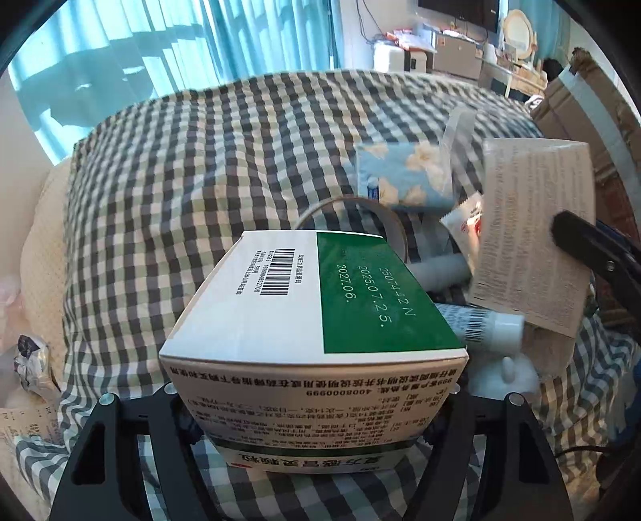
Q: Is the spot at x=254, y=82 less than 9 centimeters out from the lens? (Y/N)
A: N
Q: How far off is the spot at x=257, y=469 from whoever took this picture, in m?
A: 0.083 meters
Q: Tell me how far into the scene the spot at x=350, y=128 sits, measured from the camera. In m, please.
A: 0.198 meters
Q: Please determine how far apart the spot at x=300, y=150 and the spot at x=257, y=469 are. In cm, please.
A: 22.1 centimeters
